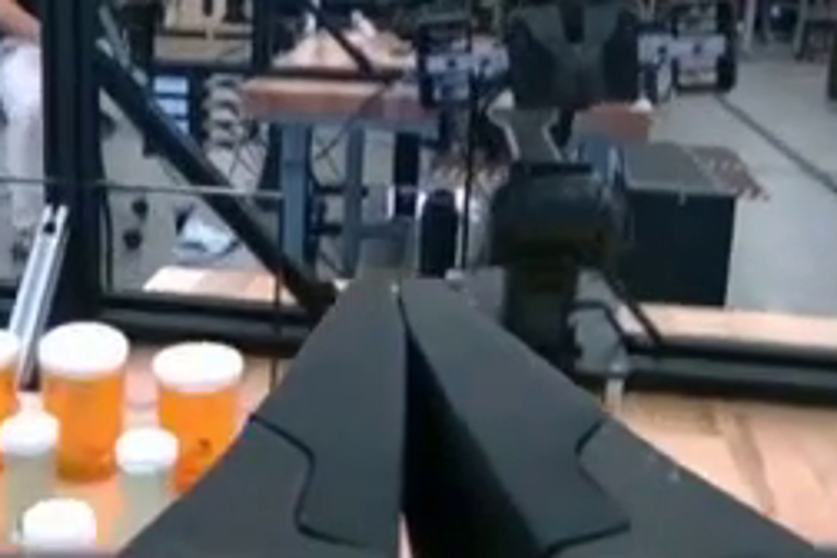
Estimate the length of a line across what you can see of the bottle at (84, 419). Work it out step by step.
Physical size ≈ 8.0 cm
Edge pixels: (84, 323), (84, 479)
Apparent size = 479 - 323 = 156 px
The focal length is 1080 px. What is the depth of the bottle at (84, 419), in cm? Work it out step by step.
Depth = focal length * physical size / apparent size = 1080 * 8.0 / 156 = 55.4 cm
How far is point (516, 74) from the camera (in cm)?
63.4
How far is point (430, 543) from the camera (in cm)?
9.0
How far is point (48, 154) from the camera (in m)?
0.844
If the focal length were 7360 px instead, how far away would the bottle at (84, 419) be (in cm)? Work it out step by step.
Depth = focal length * physical size / apparent size = 7360 * 8.0 / 156 = 377.4 cm
